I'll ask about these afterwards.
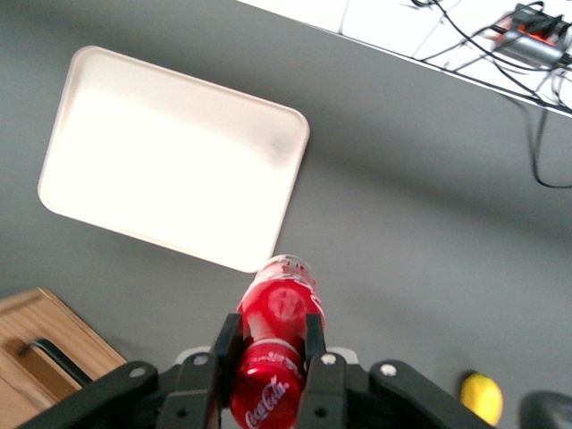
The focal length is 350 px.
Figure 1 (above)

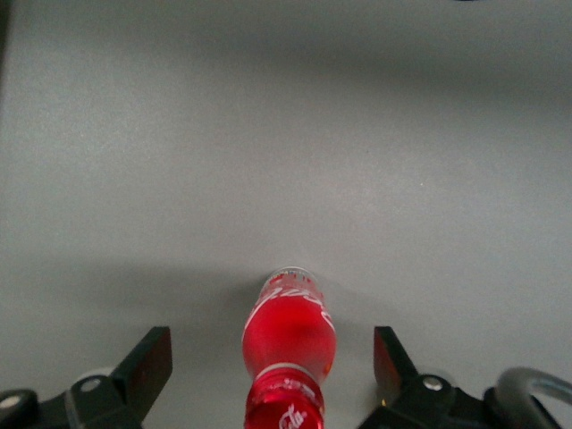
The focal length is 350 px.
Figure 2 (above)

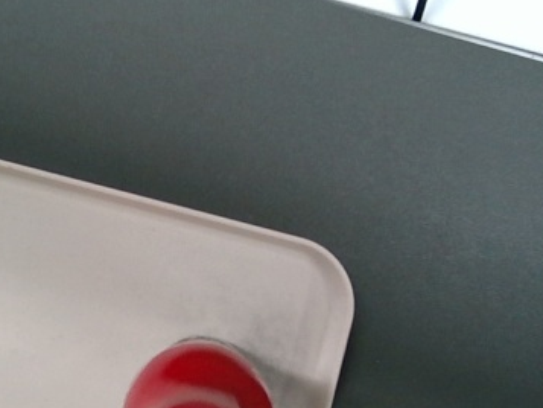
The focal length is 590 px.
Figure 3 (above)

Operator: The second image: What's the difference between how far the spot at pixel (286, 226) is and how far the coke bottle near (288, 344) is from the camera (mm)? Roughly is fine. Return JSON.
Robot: {"value_mm": 140}
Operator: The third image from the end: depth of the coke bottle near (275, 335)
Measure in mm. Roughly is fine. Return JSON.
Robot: {"value_mm": 141}
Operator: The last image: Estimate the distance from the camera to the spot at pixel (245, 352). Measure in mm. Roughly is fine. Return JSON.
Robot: {"value_mm": 300}
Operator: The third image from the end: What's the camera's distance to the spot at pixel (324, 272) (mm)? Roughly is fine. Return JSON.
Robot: {"value_mm": 560}
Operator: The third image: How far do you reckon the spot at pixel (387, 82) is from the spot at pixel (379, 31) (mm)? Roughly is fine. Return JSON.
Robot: {"value_mm": 30}
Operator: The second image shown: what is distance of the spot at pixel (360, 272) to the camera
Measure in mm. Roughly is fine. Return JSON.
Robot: {"value_mm": 295}
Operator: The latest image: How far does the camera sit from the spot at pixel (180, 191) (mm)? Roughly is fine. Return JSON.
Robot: {"value_mm": 311}
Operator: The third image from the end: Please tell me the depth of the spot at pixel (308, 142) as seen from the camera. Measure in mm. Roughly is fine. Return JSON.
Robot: {"value_mm": 545}
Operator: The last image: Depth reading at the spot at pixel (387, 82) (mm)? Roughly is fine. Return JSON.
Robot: {"value_mm": 337}
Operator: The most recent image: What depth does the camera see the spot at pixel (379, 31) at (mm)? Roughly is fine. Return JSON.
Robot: {"value_mm": 341}
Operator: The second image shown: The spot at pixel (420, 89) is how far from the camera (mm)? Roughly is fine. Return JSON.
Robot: {"value_mm": 296}
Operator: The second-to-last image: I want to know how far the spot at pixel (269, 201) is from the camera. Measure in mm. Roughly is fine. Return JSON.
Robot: {"value_mm": 295}
